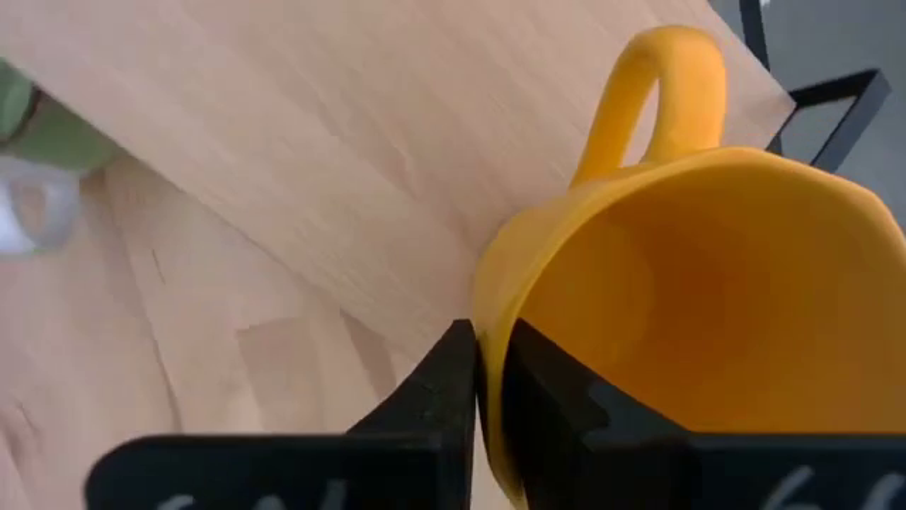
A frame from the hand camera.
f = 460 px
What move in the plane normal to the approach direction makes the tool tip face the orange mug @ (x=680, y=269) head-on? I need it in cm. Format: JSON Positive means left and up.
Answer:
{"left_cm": -6, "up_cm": 0}
